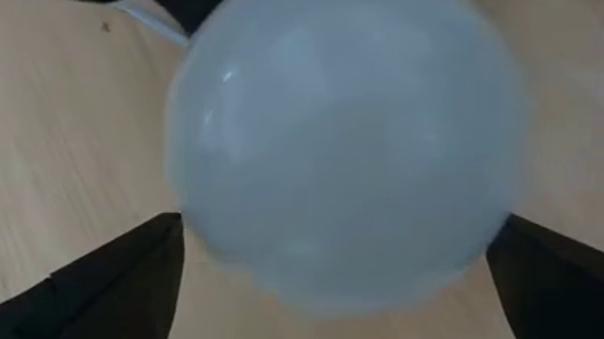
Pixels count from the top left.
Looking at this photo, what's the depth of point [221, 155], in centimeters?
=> The depth is 8.9cm.
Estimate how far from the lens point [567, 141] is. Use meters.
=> Roughly 0.196m from the viewpoint.
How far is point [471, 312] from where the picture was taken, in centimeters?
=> That's 20.2cm.
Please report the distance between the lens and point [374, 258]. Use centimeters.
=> Somewhere near 8.8cm.
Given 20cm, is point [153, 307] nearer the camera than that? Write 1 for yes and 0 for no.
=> 1
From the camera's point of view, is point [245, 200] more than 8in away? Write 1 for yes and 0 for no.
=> 0
